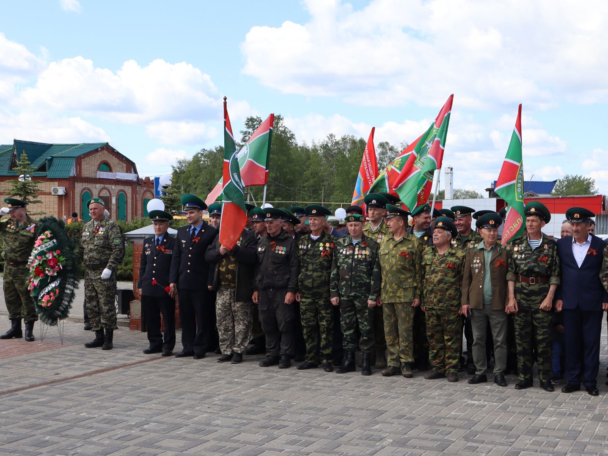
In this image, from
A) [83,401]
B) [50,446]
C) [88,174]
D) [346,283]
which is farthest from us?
[88,174]

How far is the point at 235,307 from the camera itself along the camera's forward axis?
815 centimetres

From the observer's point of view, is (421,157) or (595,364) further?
(421,157)

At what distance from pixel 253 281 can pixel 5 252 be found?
4.07 metres

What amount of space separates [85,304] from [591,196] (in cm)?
3207

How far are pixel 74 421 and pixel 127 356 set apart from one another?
300cm

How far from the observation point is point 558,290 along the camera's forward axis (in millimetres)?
6598

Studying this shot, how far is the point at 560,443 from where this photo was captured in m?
4.76

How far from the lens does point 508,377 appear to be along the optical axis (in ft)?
23.5

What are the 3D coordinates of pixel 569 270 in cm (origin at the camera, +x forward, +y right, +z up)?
(651, 267, -42)

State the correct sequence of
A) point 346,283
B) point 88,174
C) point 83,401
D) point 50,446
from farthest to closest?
point 88,174, point 346,283, point 83,401, point 50,446

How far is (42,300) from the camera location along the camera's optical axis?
9.37m

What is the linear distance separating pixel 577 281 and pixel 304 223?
12.4ft

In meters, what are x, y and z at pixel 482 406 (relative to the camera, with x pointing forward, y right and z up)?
(5.89, 1.61, -1.61)

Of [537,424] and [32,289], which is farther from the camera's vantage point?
[32,289]

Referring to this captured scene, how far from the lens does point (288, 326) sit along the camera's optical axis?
25.8ft

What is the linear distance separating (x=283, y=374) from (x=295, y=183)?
52.0 metres

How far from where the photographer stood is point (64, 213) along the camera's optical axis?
152 ft

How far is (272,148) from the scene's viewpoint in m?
53.3

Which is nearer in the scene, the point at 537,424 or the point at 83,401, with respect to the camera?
the point at 537,424

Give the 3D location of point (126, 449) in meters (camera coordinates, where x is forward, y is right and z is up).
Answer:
(4.85, -1.28, -1.59)

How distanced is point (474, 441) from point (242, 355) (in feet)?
13.0

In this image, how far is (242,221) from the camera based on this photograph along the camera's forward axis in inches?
315
